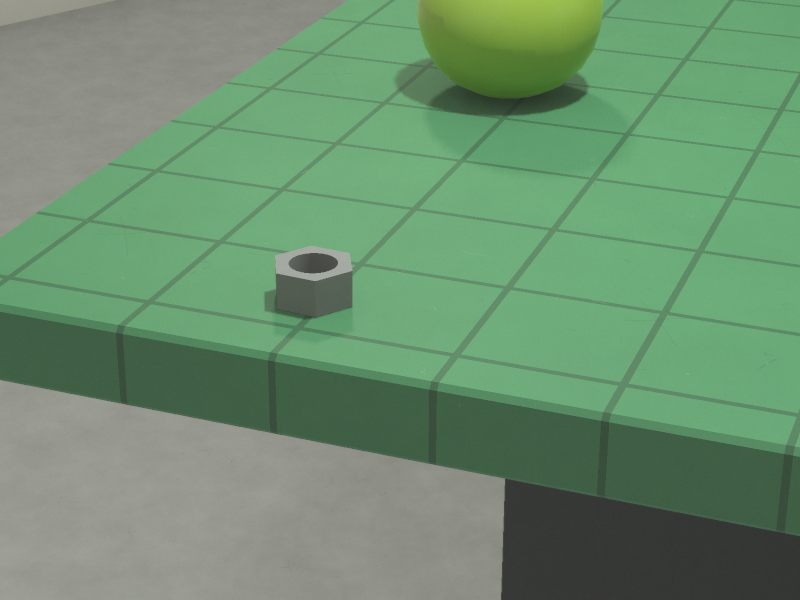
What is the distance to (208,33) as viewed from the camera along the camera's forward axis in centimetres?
328.5

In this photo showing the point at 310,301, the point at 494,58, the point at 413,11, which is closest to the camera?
the point at 310,301

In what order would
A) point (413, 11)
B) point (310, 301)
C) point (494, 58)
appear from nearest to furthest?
point (310, 301) < point (494, 58) < point (413, 11)

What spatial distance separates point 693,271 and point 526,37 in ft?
0.554

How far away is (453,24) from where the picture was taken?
0.779 meters

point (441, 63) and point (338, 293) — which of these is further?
point (441, 63)

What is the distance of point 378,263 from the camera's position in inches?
25.65

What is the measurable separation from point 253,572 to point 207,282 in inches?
44.14

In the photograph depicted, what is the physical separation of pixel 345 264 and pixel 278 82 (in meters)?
0.237

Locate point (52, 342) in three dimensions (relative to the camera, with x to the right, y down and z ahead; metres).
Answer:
(-0.118, 0.014, 0.616)

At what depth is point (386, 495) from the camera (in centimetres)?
185.0

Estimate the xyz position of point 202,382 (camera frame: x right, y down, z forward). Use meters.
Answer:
(-0.065, 0.027, 0.600)

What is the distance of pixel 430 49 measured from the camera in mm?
800

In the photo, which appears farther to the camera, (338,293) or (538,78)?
(538,78)

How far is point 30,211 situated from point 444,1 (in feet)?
5.989

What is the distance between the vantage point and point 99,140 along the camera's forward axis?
2.783 m

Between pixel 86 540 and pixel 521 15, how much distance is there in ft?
3.684

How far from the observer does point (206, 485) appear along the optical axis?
186.7 centimetres

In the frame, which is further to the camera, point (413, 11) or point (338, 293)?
point (413, 11)

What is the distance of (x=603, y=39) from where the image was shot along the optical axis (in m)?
0.896

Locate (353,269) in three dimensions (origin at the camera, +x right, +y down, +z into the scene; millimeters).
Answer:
(-17, -11, 647)

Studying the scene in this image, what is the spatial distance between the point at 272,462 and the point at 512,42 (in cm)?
118.5

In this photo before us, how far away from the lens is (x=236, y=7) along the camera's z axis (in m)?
3.436
